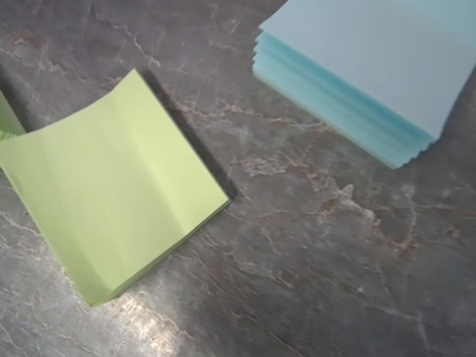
The real-world width of the green sheet @ x=118, y=190 is close to 0.075 m.
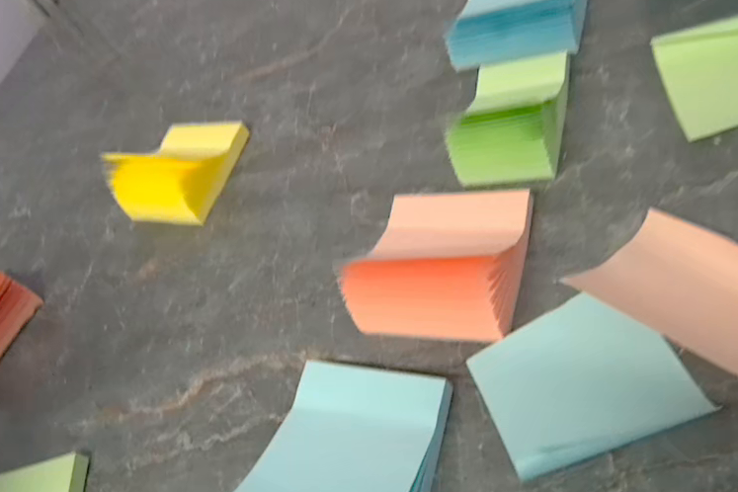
The real-world width of the thin light blue page @ x=584, y=382 is close to 0.076 m.
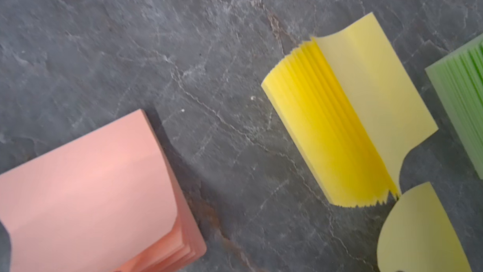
The real-world width of the curled top page @ x=346, y=100 is close to 0.078 m.
